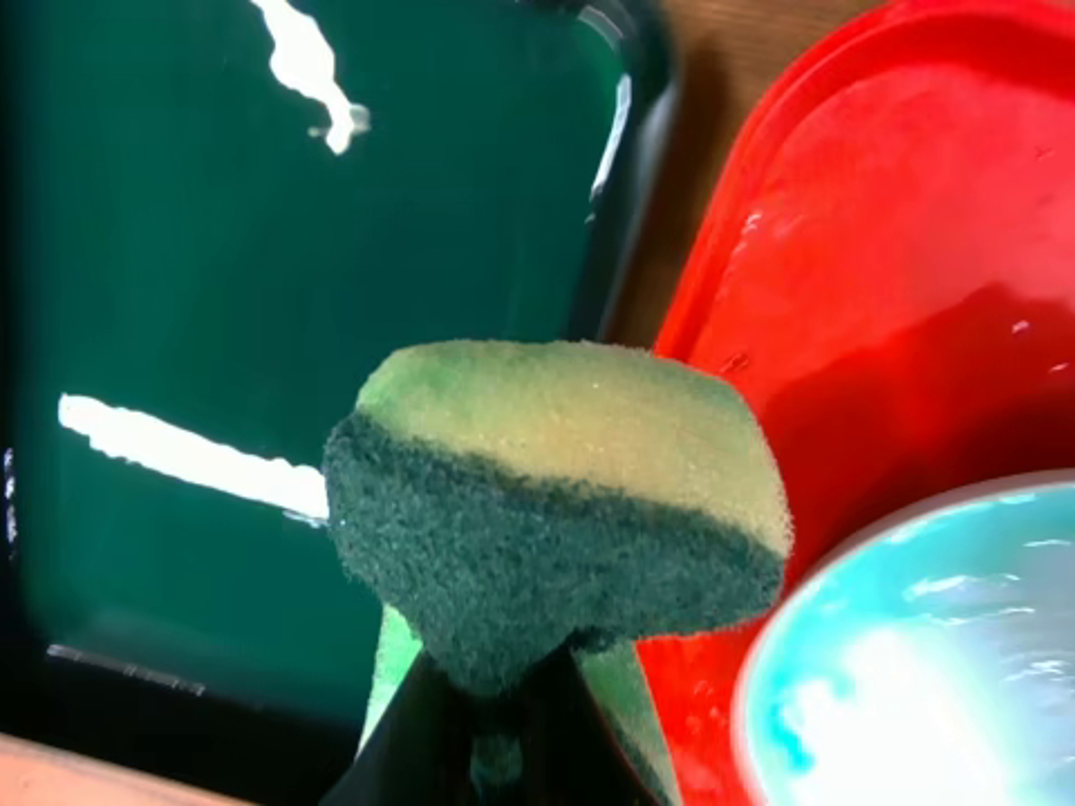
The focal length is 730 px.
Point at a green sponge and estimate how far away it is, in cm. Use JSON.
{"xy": [558, 516], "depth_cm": 7.0}
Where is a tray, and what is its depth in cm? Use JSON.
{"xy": [941, 303], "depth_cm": 19.3}
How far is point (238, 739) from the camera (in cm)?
26.6
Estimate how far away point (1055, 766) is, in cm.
23.6
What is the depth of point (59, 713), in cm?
26.1
